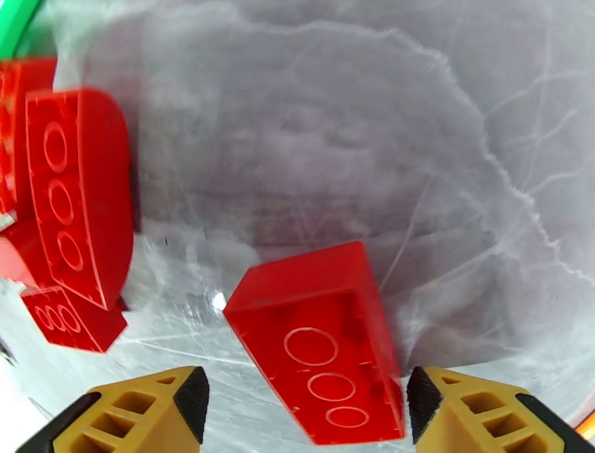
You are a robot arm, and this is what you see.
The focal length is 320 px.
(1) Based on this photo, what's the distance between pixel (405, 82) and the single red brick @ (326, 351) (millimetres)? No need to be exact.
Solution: approx. 63 mm
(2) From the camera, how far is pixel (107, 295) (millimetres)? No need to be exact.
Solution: approx. 78 mm
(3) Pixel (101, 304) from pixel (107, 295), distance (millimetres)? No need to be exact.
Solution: approx. 4 mm
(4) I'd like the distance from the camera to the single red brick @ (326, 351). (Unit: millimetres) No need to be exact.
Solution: approx. 67 mm
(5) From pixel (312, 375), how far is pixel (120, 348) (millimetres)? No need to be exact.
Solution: approx. 112 mm
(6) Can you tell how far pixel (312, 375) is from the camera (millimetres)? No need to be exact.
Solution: approx. 72 mm
